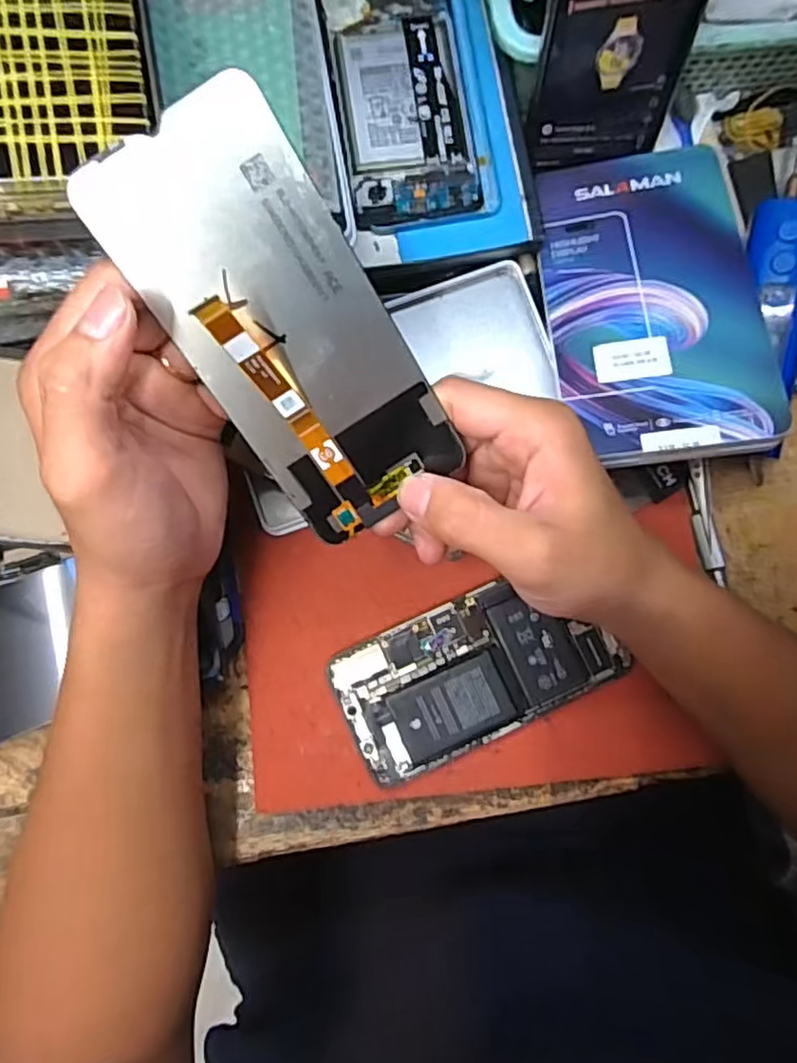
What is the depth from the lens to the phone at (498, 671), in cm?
35.8
